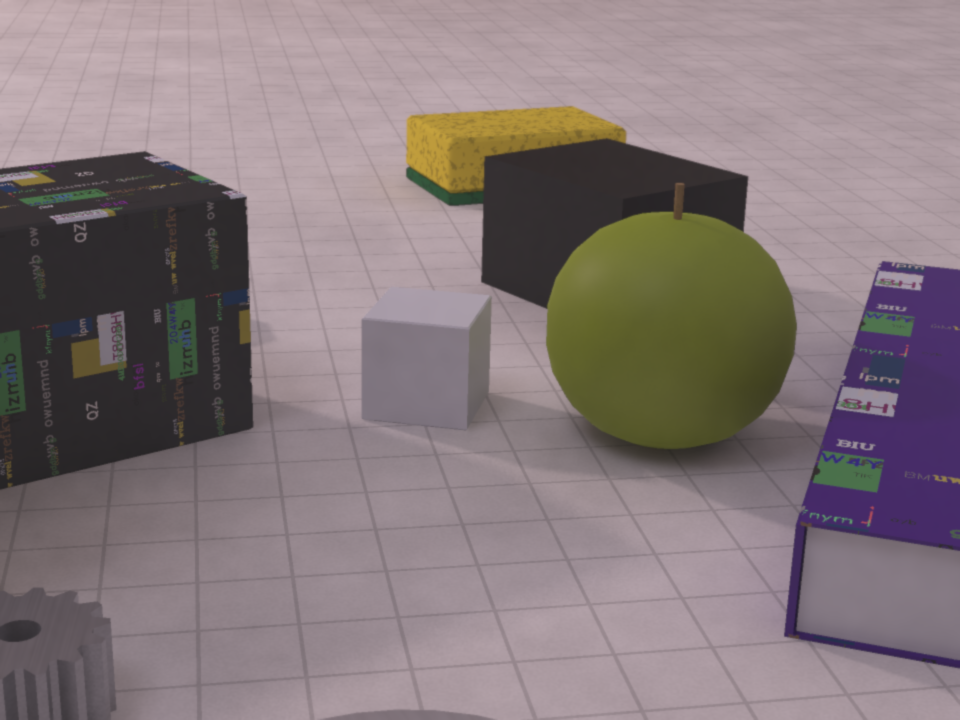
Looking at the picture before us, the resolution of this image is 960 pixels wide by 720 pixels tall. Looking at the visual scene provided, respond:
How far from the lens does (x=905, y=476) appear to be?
14.49 inches

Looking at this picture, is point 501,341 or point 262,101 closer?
point 501,341

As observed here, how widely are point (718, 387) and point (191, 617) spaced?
0.156 meters

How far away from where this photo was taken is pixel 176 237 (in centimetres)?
42.6

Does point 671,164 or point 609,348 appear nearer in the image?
point 609,348

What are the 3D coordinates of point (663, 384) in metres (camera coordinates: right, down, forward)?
(0.050, 0.007, 0.420)

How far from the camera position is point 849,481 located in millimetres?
364

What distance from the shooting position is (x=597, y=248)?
0.436m

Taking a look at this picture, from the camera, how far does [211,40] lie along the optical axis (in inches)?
45.76

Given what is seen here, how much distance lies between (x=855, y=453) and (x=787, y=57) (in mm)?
825

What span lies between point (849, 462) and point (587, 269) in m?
0.097

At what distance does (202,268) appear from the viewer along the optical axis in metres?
0.434

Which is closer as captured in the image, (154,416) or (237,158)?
(154,416)

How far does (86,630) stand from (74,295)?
129 millimetres

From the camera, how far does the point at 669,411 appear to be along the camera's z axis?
1.394 ft

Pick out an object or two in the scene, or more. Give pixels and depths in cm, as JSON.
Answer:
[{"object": "cube", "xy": [426, 357], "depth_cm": 45.8}]

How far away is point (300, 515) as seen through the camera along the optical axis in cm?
40.7

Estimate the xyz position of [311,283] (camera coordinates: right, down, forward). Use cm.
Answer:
(-6.5, -3.0, 59.8)
